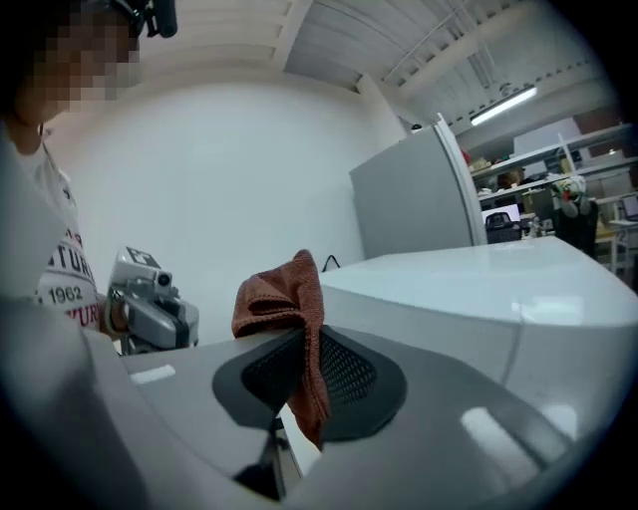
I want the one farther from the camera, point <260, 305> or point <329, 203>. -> Point <329, 203>.
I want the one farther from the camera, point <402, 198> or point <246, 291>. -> Point <402, 198>.
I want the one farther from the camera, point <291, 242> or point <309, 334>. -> Point <291, 242>.
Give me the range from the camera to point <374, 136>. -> Around 45.6 in.
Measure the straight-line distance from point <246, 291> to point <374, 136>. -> Around 64.3 in.
